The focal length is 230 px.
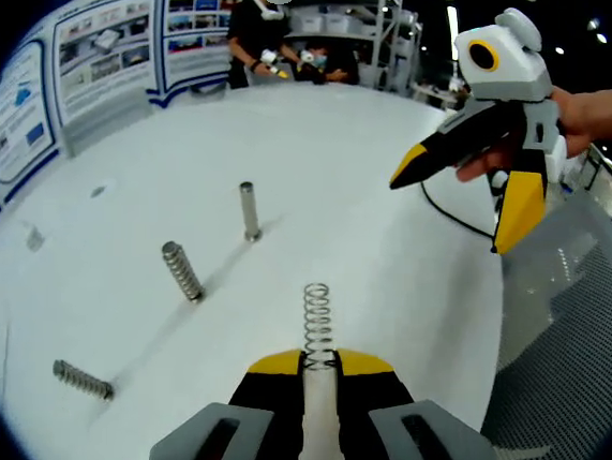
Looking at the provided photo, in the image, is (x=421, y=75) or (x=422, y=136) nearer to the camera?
(x=422, y=136)

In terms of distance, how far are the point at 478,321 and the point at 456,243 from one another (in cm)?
10.0

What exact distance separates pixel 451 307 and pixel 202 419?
0.202 metres

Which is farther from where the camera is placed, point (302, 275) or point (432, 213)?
point (432, 213)

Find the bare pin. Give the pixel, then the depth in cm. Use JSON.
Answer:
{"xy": [248, 209], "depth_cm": 19.0}

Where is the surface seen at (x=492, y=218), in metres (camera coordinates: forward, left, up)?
(0.273, -0.295, 0.025)

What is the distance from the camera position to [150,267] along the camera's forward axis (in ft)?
0.597

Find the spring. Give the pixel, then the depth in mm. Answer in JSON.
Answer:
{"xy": [317, 320], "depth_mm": 158}

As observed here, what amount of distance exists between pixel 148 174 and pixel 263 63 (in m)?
1.132

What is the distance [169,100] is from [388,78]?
2653 millimetres

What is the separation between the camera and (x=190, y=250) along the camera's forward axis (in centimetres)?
20.1

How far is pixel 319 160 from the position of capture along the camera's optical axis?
13.72 inches

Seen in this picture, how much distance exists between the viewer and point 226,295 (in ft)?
0.554

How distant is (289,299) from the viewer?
0.170 metres

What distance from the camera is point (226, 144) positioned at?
15.52 inches

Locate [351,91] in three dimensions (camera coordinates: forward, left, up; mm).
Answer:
(1063, -236, 759)

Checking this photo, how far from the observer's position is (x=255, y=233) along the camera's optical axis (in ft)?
0.690

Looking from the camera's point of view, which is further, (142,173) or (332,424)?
(142,173)

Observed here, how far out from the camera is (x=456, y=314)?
6.24 inches
